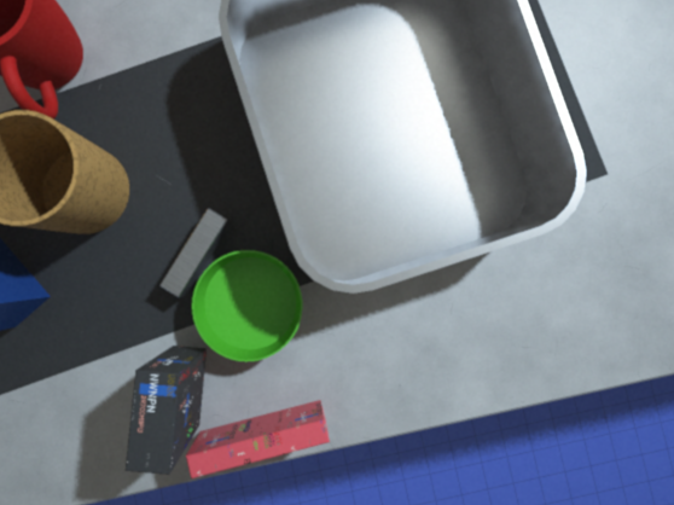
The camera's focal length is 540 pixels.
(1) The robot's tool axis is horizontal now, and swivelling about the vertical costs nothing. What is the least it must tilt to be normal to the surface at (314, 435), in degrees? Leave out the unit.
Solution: 90
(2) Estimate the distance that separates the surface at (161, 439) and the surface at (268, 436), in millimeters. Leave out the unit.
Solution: 75
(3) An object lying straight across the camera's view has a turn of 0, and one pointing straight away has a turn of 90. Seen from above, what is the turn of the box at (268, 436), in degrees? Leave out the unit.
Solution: 14
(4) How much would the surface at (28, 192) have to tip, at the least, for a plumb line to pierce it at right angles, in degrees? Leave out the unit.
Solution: 90
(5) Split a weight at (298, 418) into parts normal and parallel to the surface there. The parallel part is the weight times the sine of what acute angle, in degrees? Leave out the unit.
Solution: 90
